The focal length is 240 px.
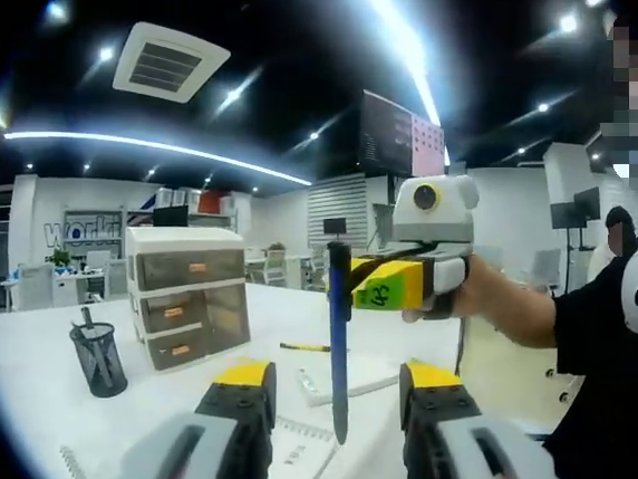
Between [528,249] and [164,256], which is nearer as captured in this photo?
[164,256]

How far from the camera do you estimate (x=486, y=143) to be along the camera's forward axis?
3134mm

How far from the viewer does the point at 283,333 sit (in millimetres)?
528

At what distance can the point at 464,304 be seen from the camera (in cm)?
20.8

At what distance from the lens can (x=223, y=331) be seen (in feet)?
1.330

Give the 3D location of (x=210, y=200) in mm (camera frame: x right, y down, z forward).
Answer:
(-2635, -958, 5220)

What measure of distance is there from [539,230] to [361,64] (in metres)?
4.212

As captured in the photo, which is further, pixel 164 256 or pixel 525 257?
pixel 525 257

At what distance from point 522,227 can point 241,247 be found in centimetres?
488.9

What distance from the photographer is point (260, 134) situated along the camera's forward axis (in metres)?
3.430

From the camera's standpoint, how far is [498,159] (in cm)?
356.2

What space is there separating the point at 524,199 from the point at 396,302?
16.639 ft

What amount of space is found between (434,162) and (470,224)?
1.061 m

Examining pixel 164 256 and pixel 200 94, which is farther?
pixel 200 94

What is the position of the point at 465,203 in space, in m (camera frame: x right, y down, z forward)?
(0.132, -0.034, 0.182)

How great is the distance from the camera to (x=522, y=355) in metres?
1.247

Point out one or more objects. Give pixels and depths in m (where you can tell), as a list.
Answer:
- pencil (303,347): 0.437 m
- notebook (295,451): 0.156 m
- desk (32,382)
- pen holder (98,358)

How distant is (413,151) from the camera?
96.5 cm
